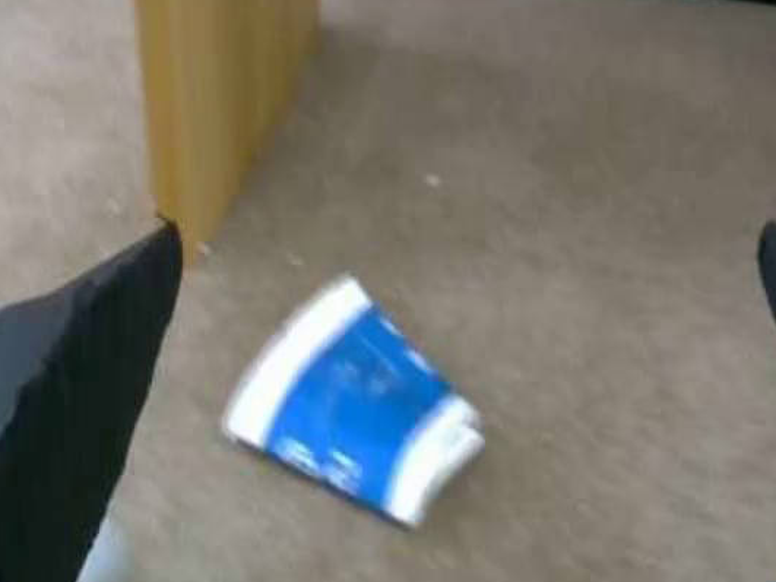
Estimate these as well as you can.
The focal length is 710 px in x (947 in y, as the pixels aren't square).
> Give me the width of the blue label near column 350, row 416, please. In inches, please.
approximately 2.8 inches
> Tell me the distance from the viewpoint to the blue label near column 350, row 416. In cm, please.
approximately 40.8 centimetres
